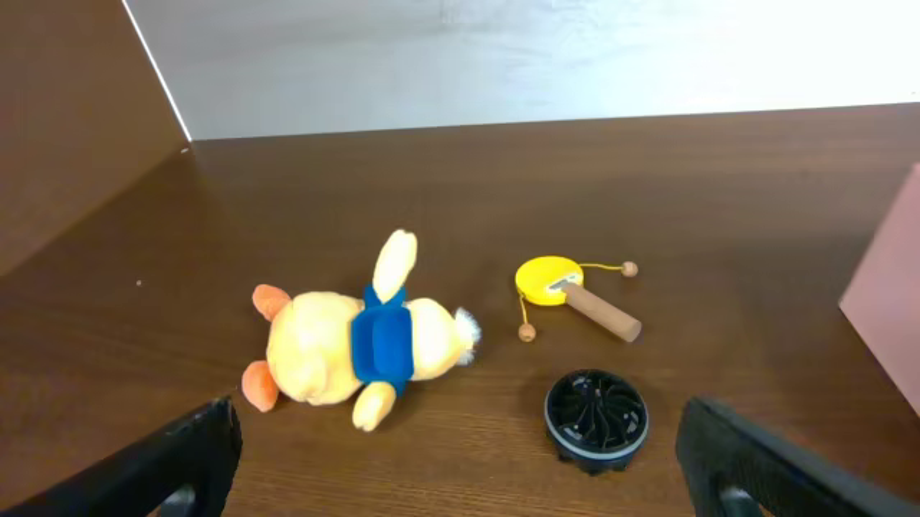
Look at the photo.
When shrinking the frame from the right edge only, which survives the crop longest, the yellow plush duck or the yellow disc?
[A] the yellow disc [B] the yellow plush duck
Answer: [B] the yellow plush duck
Suppose the robot spins its wrist half a turn around the camera's viewing axis. Would the yellow disc then appear left or right of the yellow plush duck?
[A] left [B] right
Answer: [A] left
